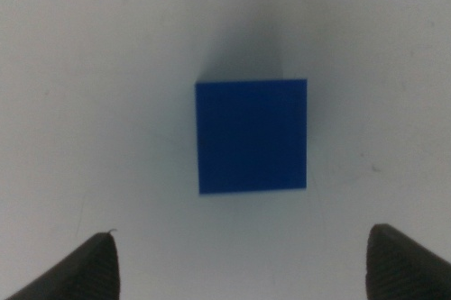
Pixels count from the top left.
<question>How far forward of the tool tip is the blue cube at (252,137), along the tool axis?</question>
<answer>About 7.8 cm, forward only.</answer>
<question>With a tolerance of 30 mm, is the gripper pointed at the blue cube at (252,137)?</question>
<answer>yes</answer>
